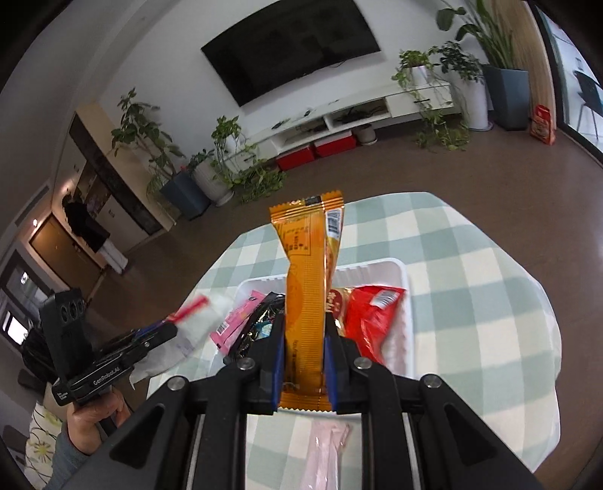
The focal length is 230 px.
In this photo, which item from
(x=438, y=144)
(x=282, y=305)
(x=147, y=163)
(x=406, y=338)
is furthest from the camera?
(x=147, y=163)

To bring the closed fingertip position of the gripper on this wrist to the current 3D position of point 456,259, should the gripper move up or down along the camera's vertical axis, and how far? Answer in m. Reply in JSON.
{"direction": "up", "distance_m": 0.039}

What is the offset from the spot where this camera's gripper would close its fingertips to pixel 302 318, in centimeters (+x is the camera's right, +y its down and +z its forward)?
(-0.1, -1.1, -2.9)

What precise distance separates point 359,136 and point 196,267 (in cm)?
168.2

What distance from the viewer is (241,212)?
1870 millimetres

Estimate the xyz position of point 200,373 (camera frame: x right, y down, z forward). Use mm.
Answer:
(-173, 190, 332)

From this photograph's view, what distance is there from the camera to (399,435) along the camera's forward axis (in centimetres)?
4.3

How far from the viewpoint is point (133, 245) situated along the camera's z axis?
3020 mm

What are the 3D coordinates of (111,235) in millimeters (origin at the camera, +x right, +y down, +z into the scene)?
(-3237, -437, 2909)

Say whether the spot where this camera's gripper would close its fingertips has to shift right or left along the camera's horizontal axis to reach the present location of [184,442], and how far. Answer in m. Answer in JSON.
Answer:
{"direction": "left", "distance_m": 0.037}

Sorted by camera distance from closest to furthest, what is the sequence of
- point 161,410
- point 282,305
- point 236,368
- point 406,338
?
point 161,410
point 236,368
point 406,338
point 282,305

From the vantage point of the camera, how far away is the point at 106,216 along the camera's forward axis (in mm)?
2597

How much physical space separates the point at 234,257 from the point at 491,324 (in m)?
0.50

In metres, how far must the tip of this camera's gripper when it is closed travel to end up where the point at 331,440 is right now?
0.17

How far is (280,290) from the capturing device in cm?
36.6

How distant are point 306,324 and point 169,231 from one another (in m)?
3.06

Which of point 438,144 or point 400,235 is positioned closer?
point 400,235

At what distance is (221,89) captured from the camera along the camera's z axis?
1.57 m

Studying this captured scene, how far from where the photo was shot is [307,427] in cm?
21.2

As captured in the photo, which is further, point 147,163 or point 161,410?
point 147,163

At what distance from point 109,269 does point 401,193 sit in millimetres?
5182

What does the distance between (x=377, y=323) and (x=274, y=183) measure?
5.976ft

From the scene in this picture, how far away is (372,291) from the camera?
0.821 ft

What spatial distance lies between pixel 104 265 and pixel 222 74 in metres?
4.29

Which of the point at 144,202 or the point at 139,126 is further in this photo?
the point at 144,202

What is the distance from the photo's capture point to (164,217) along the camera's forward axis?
2.58 meters

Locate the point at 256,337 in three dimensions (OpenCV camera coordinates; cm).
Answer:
(-6.2, 10.1, 29.2)
